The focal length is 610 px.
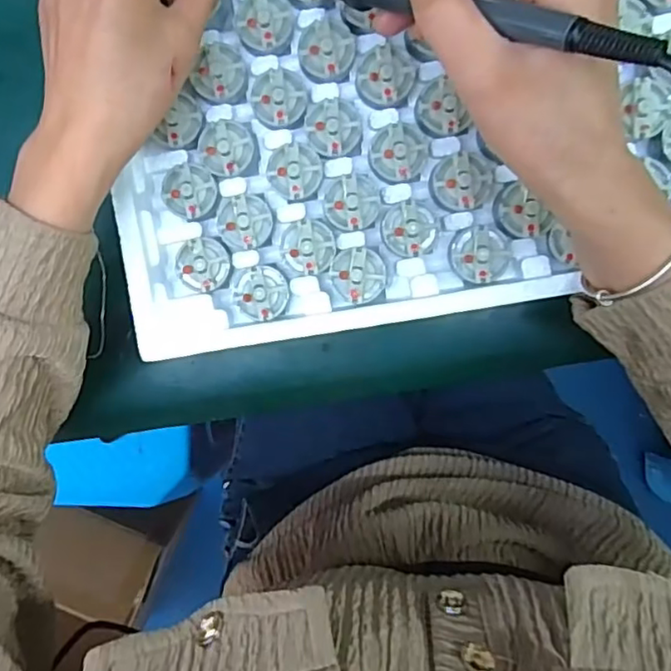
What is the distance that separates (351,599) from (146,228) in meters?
0.22

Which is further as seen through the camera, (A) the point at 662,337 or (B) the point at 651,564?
(B) the point at 651,564

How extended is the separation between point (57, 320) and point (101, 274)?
9.0 cm

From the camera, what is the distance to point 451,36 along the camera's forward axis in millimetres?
231

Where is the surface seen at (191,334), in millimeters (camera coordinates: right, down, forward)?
(-82, -1, 338)

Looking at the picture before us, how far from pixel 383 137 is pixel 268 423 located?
0.31m

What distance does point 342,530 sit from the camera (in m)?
0.41

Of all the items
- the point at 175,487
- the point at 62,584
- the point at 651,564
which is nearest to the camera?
the point at 651,564

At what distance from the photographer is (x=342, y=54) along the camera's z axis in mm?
320

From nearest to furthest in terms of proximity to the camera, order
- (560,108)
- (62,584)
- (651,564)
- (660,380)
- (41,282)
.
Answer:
1. (560,108)
2. (41,282)
3. (660,380)
4. (651,564)
5. (62,584)

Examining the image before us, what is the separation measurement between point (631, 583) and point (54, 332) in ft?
0.88

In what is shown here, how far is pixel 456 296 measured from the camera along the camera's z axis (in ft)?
1.09

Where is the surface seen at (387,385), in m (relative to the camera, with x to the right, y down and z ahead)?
(0.032, 0.031, 0.402)

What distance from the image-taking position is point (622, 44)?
20.9 cm

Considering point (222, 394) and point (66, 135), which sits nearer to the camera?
point (66, 135)

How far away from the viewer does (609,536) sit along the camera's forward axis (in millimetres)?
446

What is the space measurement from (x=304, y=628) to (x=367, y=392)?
183 millimetres

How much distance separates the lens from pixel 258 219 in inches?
13.15

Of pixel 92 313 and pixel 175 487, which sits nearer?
pixel 92 313

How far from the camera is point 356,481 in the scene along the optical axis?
0.47 meters

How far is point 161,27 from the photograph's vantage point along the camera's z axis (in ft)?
0.87

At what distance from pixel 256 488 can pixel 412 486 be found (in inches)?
6.57

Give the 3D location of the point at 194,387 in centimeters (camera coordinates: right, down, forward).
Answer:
(-9.2, 3.3, 39.0)
